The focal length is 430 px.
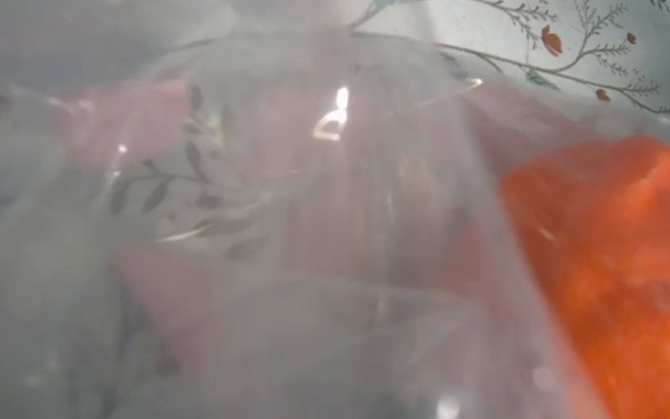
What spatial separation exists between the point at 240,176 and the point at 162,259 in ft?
0.071

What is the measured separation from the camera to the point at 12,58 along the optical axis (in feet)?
0.293

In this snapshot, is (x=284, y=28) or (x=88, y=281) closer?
(x=88, y=281)

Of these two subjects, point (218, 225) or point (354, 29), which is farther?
point (354, 29)

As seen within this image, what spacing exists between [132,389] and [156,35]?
66 mm

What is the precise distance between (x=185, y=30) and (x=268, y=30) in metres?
0.019

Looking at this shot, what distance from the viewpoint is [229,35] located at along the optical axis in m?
0.104

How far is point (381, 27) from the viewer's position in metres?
0.121

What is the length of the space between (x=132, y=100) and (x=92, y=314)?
0.039 metres

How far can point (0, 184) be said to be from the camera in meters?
0.086

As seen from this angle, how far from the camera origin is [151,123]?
0.314 ft

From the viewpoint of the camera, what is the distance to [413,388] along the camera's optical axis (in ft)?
0.328

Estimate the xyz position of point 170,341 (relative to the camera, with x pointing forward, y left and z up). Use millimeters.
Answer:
(89, 30, -23)

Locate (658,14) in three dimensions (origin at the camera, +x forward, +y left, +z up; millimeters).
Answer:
(185, -162, 91)

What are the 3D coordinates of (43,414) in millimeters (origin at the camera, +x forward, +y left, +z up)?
(82, 46, -31)

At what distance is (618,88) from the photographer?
16.0cm

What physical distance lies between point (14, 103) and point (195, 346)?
0.053 meters

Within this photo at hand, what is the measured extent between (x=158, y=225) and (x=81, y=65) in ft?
0.109

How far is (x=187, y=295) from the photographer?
0.300ft

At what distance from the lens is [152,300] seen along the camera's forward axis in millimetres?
90
